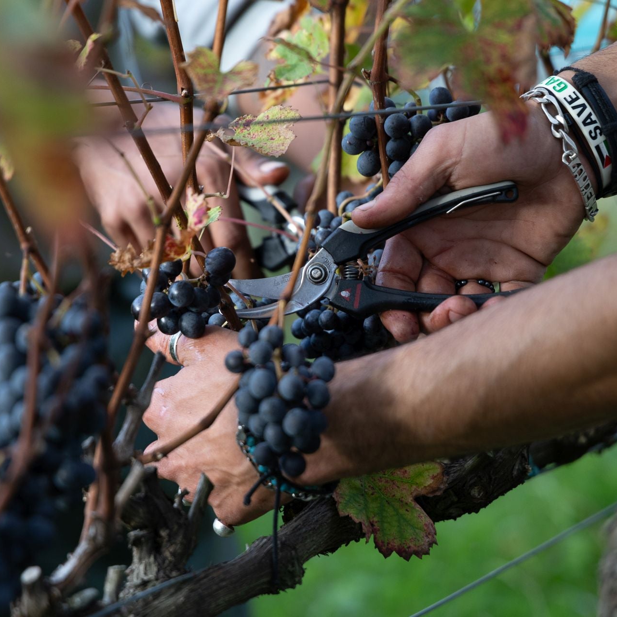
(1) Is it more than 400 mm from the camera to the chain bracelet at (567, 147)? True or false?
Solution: true
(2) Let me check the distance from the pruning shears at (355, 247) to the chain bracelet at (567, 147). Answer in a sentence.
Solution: In the real scene, the pruning shears at (355, 247) and the chain bracelet at (567, 147) are separated by 171 mm, point to point.
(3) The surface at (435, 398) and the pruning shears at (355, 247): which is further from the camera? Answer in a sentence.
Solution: Between the pruning shears at (355, 247) and the surface at (435, 398), the one that lies farther from the camera is the pruning shears at (355, 247).
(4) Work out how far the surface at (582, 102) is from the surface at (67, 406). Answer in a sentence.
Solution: The distance of the surface at (582, 102) from the surface at (67, 406) is about 441 mm.
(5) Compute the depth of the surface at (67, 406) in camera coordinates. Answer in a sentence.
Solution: From the lens, the surface at (67, 406) is about 475 mm away.
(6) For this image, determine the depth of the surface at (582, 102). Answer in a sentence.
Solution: The surface at (582, 102) is at a depth of 763 mm.
